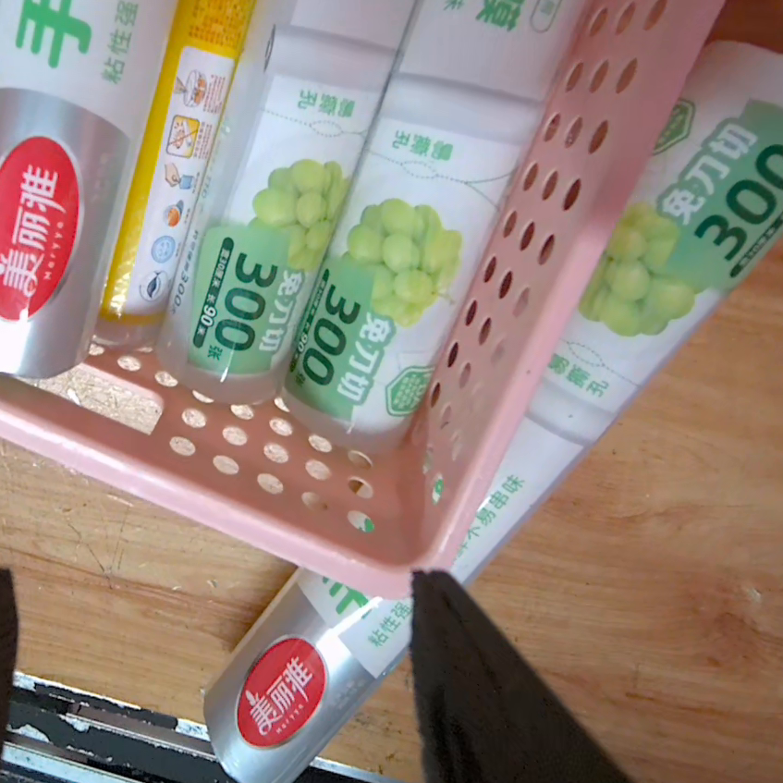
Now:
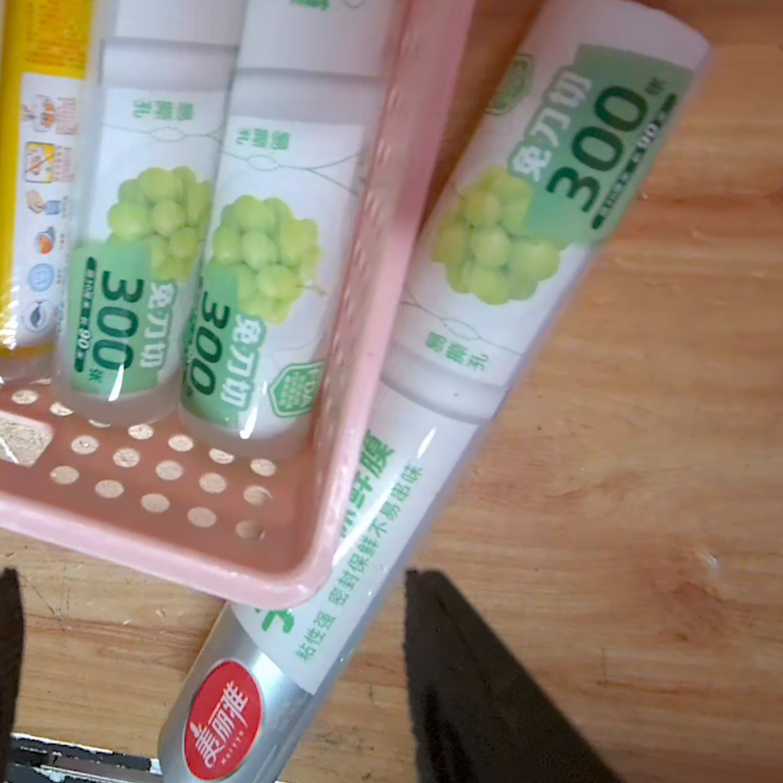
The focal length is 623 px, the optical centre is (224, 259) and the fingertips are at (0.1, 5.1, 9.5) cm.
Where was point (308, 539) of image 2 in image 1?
[427, 536]
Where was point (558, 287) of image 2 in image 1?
[686, 327]
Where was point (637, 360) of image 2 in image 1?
[718, 401]
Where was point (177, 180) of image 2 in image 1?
[326, 174]
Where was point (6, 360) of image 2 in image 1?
[113, 325]
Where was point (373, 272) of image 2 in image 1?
[545, 291]
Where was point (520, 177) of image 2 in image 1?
[669, 217]
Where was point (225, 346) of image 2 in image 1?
[349, 341]
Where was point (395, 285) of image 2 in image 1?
[568, 307]
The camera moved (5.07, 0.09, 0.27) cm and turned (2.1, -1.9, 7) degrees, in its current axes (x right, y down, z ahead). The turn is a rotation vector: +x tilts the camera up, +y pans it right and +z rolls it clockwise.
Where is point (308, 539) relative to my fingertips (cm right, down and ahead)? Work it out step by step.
Same point in image 1: (427, 536)
Lens distortion: small
Without the rotation = (427, 536) rotated by (-2.1, 1.9, -7) degrees = (488, 538)
Shift in x = 488 - 308 = 180 px
Pixels from centre = 488 - 224 = 264 px
Depth = (focal length * move right - pixels from centre * move ahead) / shift = (623 * 5.07 - 264 * 0.27) / 180 = (3158.61 - 71.28) / 180 = 3087.33 / 180 = 17.2 cm
Right of the camera ≈ 2.3 cm
Down from the camera ≈ 7.2 cm
Offset = (right, down, depth) - fingertips = (2.3, 7.2, 17.2) - (0.1, 5.1, 9.5) = (2.2, 2.1, 7.7) cm
Between the fingers? no
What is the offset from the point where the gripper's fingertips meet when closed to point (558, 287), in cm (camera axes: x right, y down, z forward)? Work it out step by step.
Same point in image 1: (686, 327)
Lens distortion: small
Without the rotation = (686, 327) rotated by (-2.1, 1.9, -7) degrees = (727, 292)
Shift in x = 727 - 558 = 169 px
Pixels from centre = 727 - 224 = 503 px
Depth = (focal length * move right - pixels from centre * move ahead) / shift = (623 * 5.07 - 503 * 0.27) / 169 = (3158.61 - 135.81) / 169 = 3022.8 / 169 = 17.9 cm
Right of the camera = (x - centre x) * depth / focal length = (558 - 224) * 17.9 / 623 = 9.6 cm
Down from the camera = (y - centre y) * depth / focal length = (287 - 259) * 17.9 / 623 = 0.8 cm
Offset = (right, down, depth) - fingertips = (9.6, 0.8, 17.9) - (0.1, 5.1, 9.5) = (9.5, -4.3, 8.4) cm
Between the fingers? no
